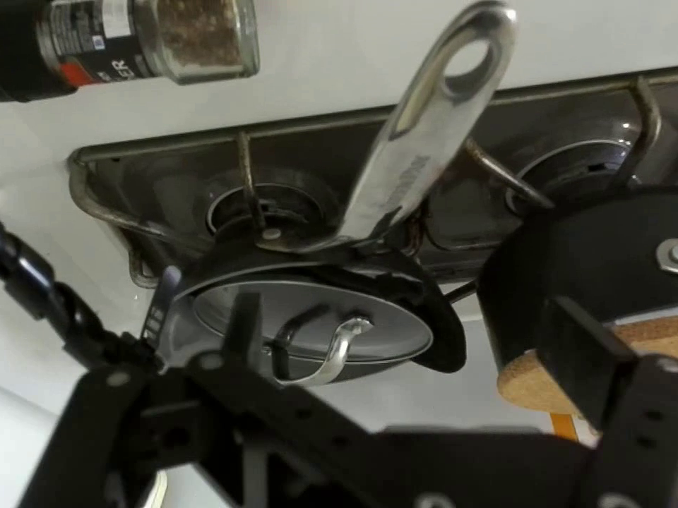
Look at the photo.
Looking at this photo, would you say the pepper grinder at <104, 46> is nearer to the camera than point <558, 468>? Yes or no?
No.
